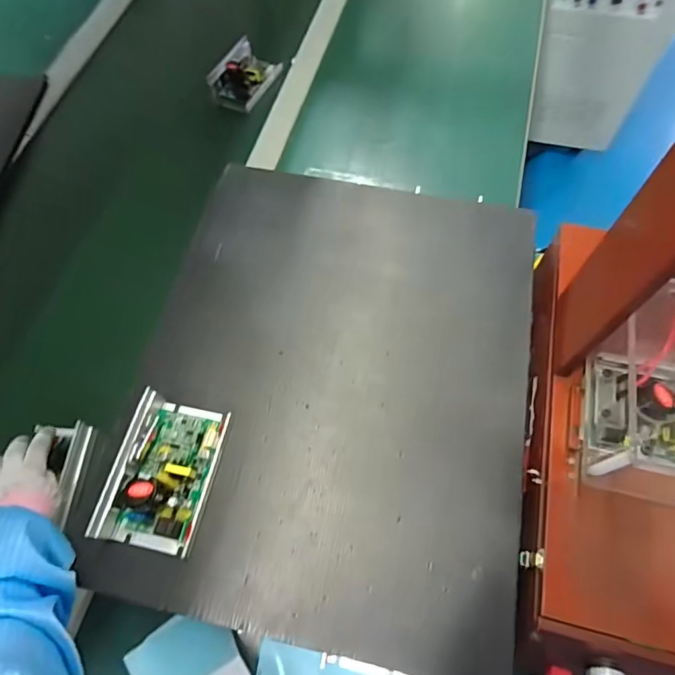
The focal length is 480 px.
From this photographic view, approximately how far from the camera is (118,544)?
0.428m

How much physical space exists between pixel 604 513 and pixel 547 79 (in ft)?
4.736

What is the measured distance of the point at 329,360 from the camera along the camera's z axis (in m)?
0.505

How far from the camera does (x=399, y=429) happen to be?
46.8 centimetres

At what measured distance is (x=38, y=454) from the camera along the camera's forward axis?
0.524 meters

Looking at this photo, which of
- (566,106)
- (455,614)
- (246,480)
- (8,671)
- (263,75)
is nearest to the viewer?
(8,671)

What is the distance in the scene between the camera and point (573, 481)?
41.1 centimetres

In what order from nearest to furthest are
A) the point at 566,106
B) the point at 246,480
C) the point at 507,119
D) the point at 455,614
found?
the point at 455,614 → the point at 246,480 → the point at 507,119 → the point at 566,106

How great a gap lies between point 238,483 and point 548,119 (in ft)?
5.149

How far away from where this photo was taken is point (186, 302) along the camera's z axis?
519 millimetres

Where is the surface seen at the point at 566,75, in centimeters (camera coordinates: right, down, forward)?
(67.5, -77.2, 139.9)

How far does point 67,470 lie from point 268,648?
309 mm

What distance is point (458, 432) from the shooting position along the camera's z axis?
1.514 feet

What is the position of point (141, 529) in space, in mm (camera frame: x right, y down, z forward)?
(-176, 173, 428)

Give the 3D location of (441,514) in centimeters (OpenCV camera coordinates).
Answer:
(9.3, 16.0, 42.9)

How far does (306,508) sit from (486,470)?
6.69 inches

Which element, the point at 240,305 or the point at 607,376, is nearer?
the point at 607,376

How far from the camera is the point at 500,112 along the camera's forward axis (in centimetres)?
78.1

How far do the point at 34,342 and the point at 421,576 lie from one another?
2.321 feet

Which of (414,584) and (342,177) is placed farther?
(342,177)

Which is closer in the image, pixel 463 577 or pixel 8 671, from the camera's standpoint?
pixel 8 671

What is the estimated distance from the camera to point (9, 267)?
0.767m

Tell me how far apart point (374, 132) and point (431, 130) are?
95mm
